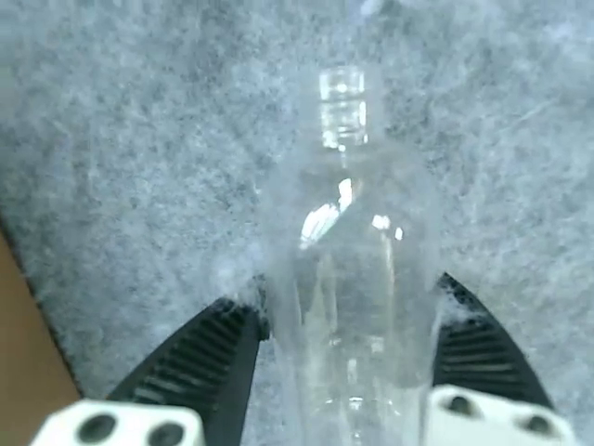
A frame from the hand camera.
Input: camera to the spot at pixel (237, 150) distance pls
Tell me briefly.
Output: 112 millimeters from the camera.
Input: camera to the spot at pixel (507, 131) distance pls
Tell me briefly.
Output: 104 millimeters from the camera.
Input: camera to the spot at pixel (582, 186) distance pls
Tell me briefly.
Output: 108 millimeters from the camera.
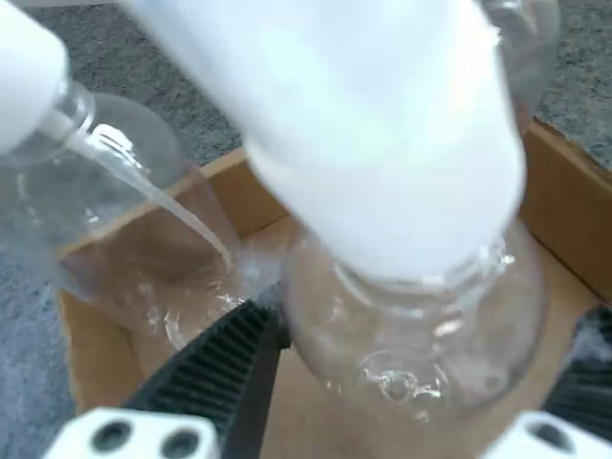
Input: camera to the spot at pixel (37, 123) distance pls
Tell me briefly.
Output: 70 millimeters from the camera.
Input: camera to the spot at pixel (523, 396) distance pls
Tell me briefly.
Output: 131 millimeters from the camera.
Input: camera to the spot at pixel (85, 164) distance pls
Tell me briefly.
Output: 83 millimeters from the camera.
